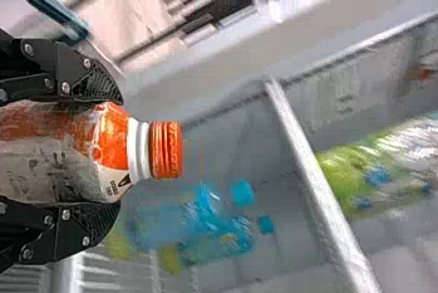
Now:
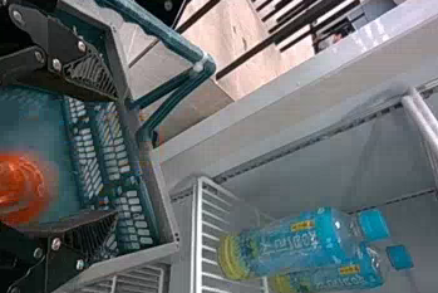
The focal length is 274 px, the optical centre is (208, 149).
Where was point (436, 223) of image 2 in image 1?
[296, 197]
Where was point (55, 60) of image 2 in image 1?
moved
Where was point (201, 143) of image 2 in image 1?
hidden
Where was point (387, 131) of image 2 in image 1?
[257, 115]
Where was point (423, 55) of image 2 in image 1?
[281, 51]
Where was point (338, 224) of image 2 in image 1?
[215, 196]
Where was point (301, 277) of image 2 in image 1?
[187, 251]
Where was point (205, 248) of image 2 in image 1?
hidden
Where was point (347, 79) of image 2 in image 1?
[223, 65]
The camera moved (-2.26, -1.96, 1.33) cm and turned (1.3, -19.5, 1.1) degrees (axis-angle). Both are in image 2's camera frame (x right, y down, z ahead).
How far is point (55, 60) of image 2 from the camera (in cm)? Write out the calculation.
Match in image 1: it moved, so can't triangulate
Depth ≈ 12.6 cm
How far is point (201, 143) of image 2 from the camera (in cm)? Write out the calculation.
Match in image 1: hidden, so can't triangulate
Depth ≈ 37.6 cm
